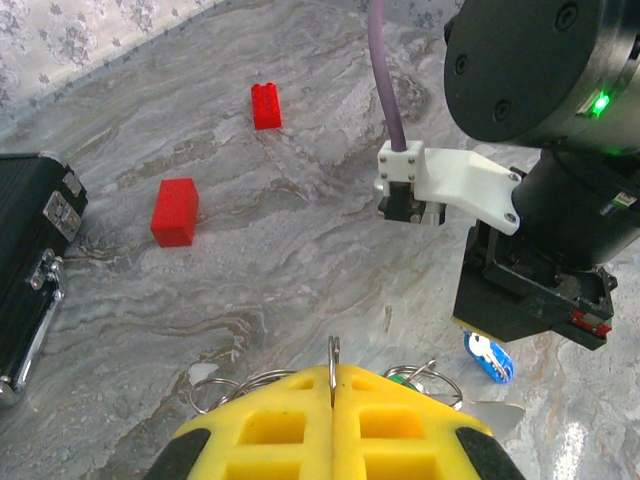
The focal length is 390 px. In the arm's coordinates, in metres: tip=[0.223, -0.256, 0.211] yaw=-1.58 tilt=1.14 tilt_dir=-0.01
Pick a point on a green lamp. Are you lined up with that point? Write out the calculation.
Green lamp: at (600, 103)
Going straight down, the gripper lands: below the picture
Gap right in the picture ~ 0.074 m
Gap up in the picture ~ 0.064 m
Picture right, in the arm's axes = (cos(yaw), sin(yaw)) = (cos(-1.58), sin(-1.58)) = (-0.009, -1.000)
Picture up, in the arm's axes = (-sin(yaw), cos(yaw)) = (1.000, -0.009)
Move = gap right * picture right + gap up * picture up = 0.074 * (-0.009, -1.000) + 0.064 * (1.000, -0.009) = (0.063, -0.075) m
Goal = tip + move = (0.223, -0.256) + (0.063, -0.075) = (0.286, -0.331) m
Distance to move = sqrt(0.063**2 + (-0.075)**2) = 0.098 m
Lined up (within 0.02 m)? 0.098 >= 0.02, so no
